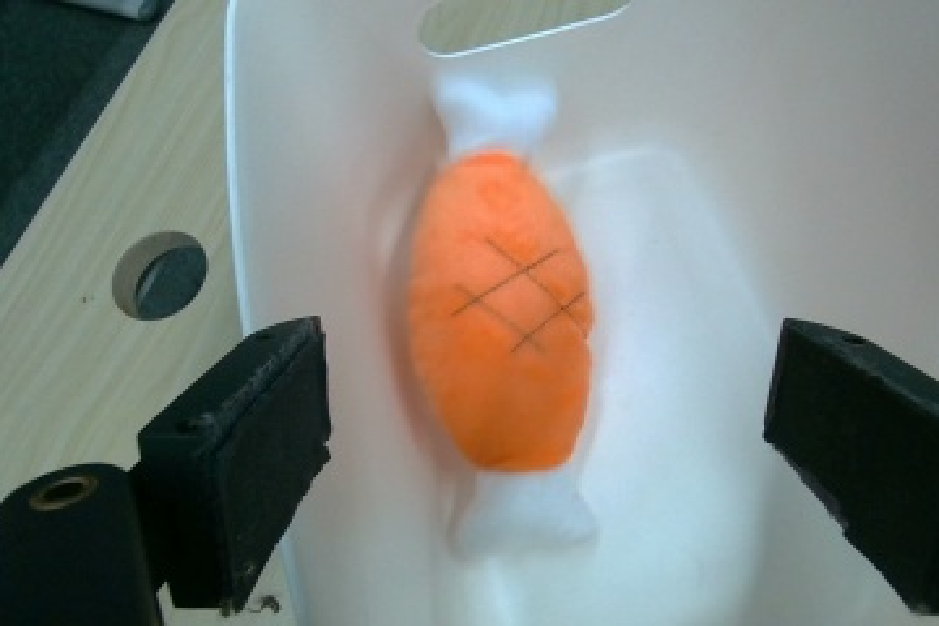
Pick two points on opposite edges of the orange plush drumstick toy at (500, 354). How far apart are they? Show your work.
Real size ≈ 18.9 cm
Endpoints: (498, 94), (503, 545)
Apparent size = sqrt((503 - 498)^2 + (545 - 94)^2) = 451 px
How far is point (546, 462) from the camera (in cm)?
21.3
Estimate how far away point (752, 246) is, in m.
0.260
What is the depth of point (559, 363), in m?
0.209
